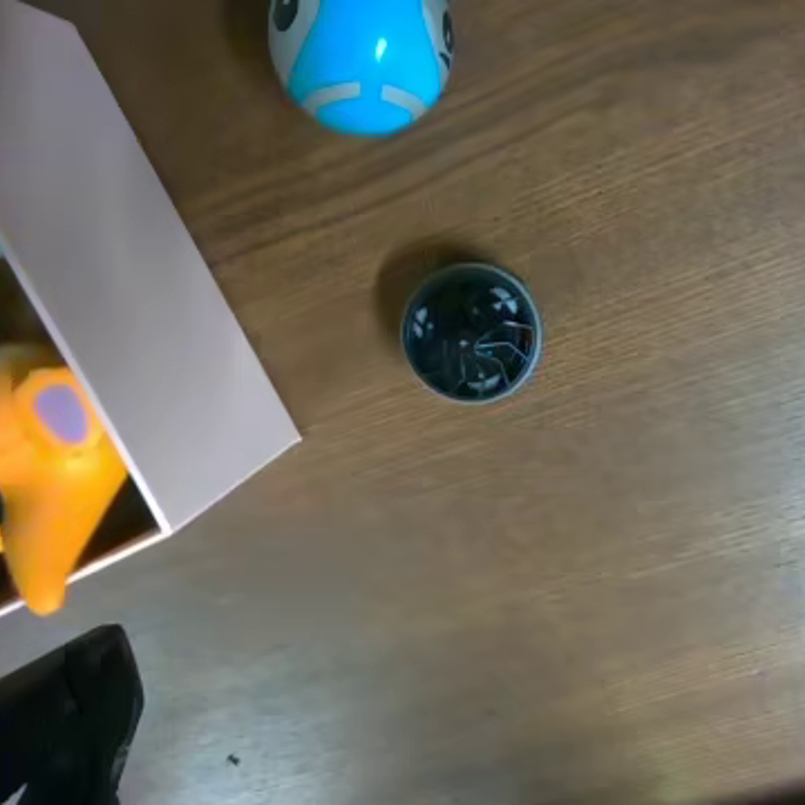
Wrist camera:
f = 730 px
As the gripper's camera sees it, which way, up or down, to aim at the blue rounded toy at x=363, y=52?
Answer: up
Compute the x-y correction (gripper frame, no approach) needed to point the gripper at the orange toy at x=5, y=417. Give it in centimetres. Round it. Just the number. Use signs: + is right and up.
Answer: -14, -2
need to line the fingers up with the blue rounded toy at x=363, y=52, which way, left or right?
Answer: left
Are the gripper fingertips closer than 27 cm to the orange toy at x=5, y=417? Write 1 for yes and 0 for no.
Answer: 1
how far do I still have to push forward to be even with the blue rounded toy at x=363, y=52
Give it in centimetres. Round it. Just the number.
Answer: 17
